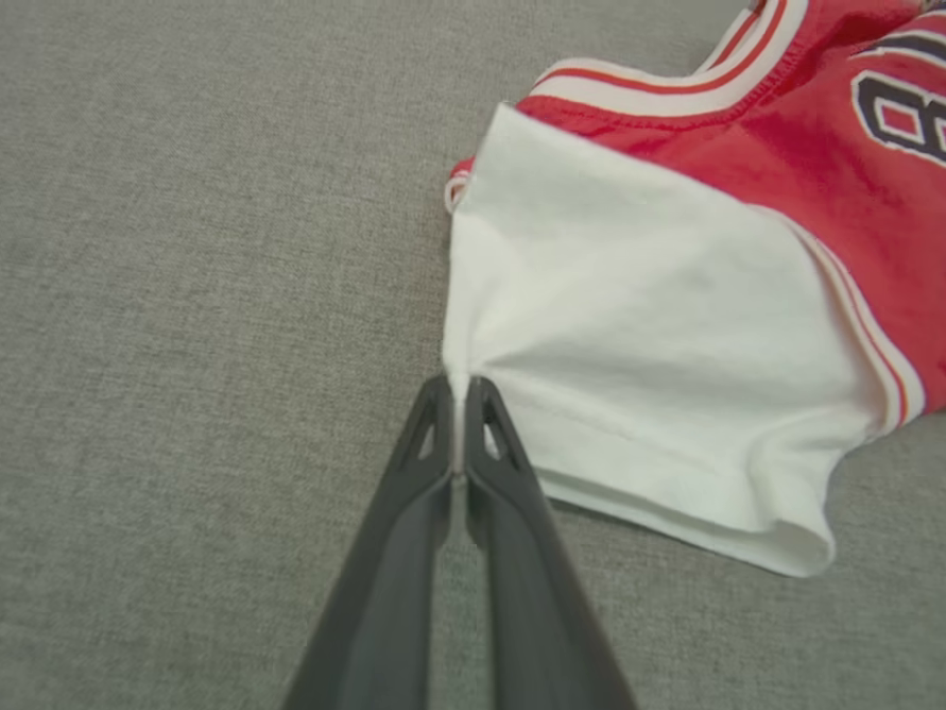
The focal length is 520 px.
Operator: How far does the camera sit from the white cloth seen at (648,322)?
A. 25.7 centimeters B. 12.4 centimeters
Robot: B.
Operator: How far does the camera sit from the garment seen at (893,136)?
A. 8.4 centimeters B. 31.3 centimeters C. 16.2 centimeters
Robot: C.
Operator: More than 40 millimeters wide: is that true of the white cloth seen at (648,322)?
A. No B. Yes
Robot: B.
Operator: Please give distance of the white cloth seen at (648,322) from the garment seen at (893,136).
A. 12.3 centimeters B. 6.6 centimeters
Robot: A.
